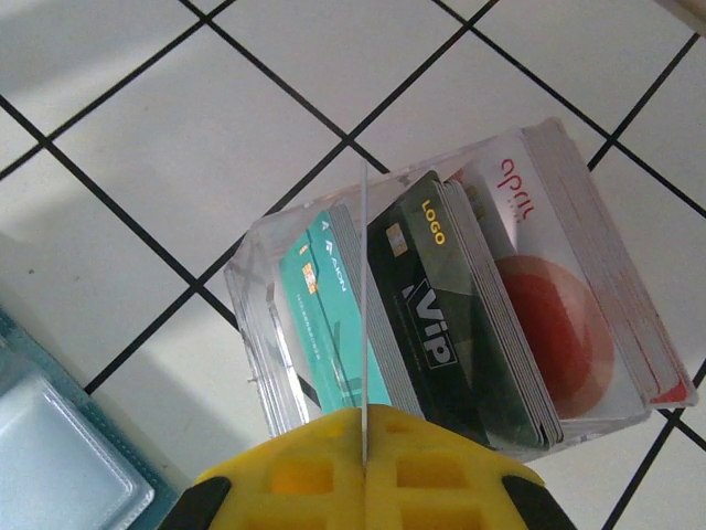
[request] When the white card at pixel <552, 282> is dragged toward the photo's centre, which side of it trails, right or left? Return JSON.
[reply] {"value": "right"}
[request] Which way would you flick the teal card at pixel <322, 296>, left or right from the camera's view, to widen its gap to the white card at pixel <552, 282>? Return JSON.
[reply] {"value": "left"}
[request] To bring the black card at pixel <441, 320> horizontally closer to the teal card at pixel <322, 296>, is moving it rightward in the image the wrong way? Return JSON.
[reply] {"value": "yes"}
